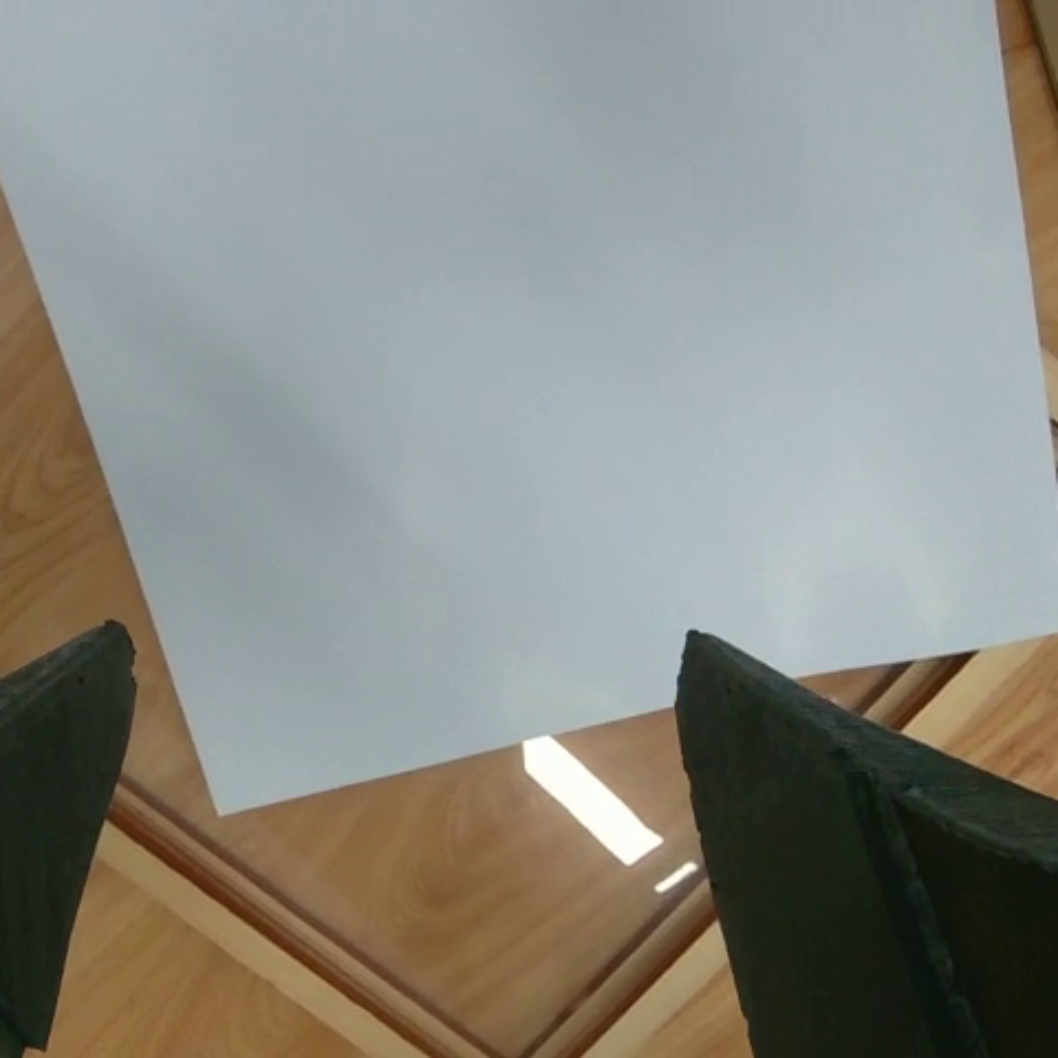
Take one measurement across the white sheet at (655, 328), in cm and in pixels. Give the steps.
True size ≈ 31.8 cm
Opposite edges: (83, 406), (1027, 279)
Size in the image = √((1027 - 83)² + (406 - 279)²) = 953 px
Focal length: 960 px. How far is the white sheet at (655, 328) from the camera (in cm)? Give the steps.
Distance from the camera = focal length × true size / size in the image = 960 × 31.8 / 953 = 32.0 cm
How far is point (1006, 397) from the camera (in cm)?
31.3
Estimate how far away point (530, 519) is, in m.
0.331
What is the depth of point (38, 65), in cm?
31.3
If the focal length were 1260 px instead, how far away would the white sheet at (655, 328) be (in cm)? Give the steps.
Distance from the camera = focal length × true size / size in the image = 1260 × 31.8 / 953 = 42.0 cm
